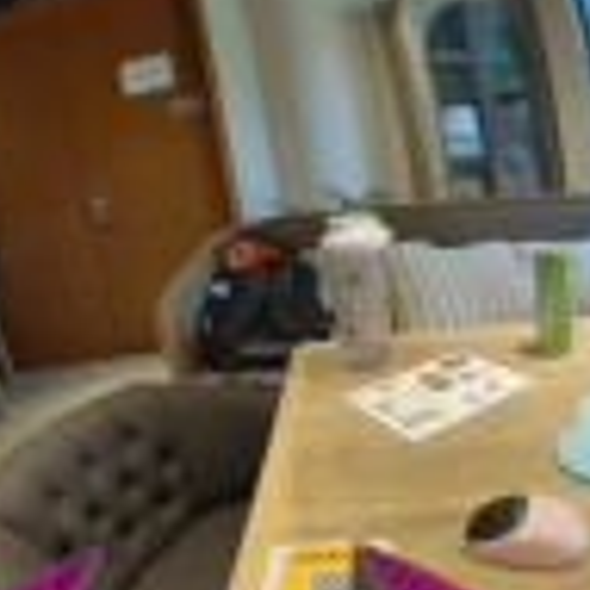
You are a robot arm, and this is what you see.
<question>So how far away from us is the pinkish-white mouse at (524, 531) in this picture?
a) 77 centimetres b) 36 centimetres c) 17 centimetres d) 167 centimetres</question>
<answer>b)</answer>
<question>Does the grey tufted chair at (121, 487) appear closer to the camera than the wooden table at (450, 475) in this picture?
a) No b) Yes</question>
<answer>a)</answer>
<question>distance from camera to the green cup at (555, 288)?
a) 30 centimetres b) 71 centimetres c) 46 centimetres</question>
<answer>b)</answer>
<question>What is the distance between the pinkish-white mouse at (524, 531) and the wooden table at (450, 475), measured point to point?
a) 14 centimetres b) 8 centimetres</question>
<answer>a)</answer>
